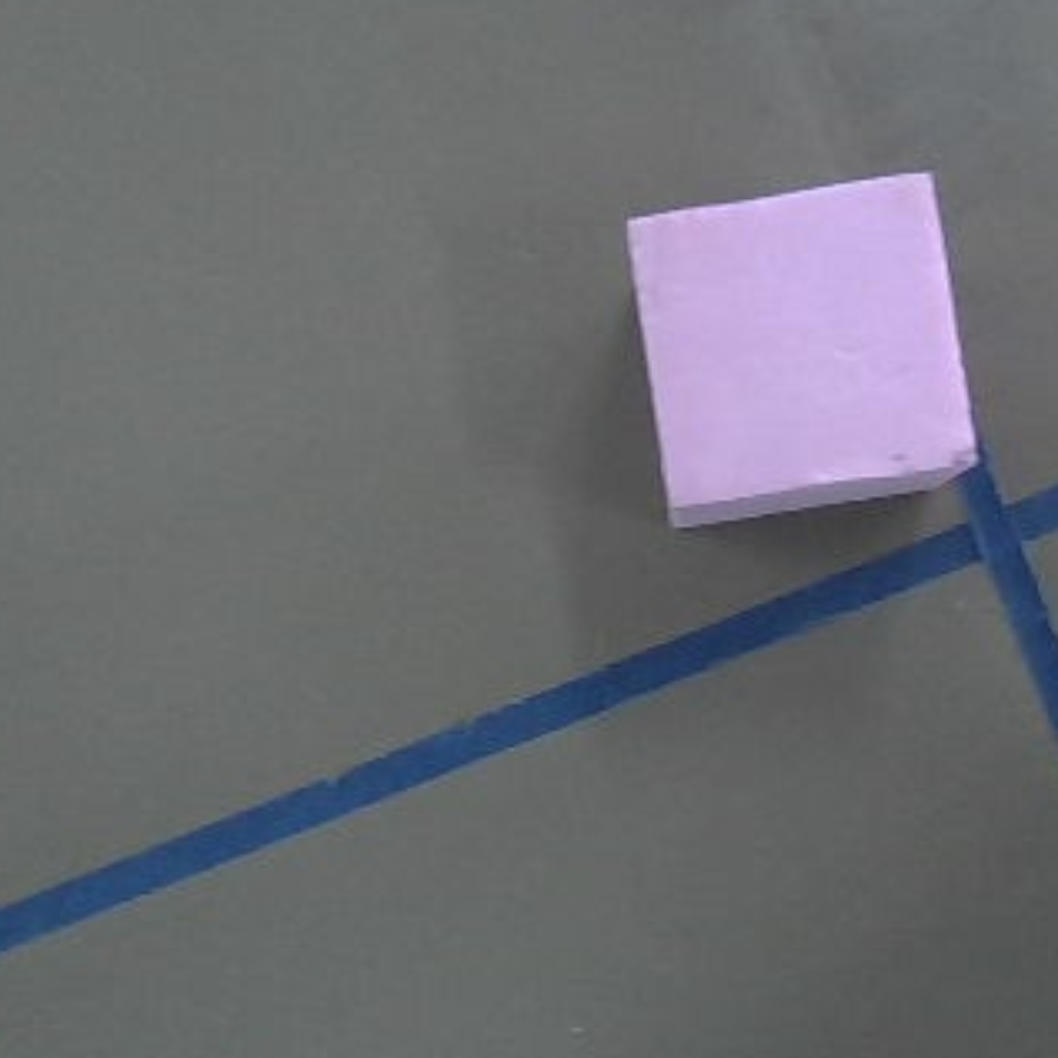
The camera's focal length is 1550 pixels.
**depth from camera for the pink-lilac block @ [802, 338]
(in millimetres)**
306 millimetres, roughly.

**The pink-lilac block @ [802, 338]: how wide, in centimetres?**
I'd estimate 6.3 centimetres.

